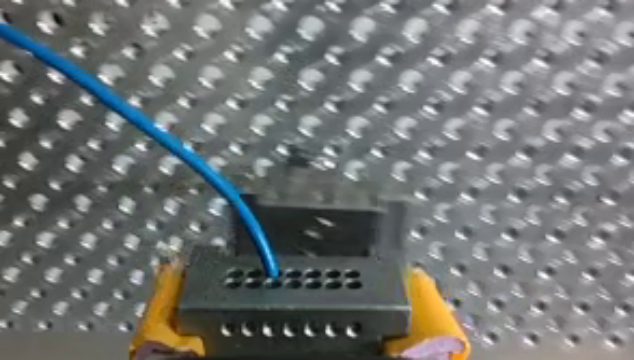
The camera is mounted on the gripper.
Prompt: In this picture, how far from the camera is the surface at (494, 169)?
A) 0.28 meters B) 0.48 meters
Response: A

Prompt: Along the camera's optical axis, how much farther is the surface at (632, 251) than the surface at (305, 218)?
A) 0.14 meters B) 0.02 meters C) 0.03 meters D) 0.07 meters
Response: A

Prompt: Where along the depth axis is the surface at (369, 26), counting from the camera?
A) 1.64 meters B) 0.88 meters C) 0.25 meters D) 0.47 meters
Response: C

Prompt: Tell me the distance from the viewpoint to the surface at (428, 63).
A) 0.81 meters B) 0.26 meters C) 0.46 meters
Response: B

Prompt: How far is the surface at (583, 7) to the surface at (428, 63)?
A) 0.12 meters B) 0.06 meters
Response: B

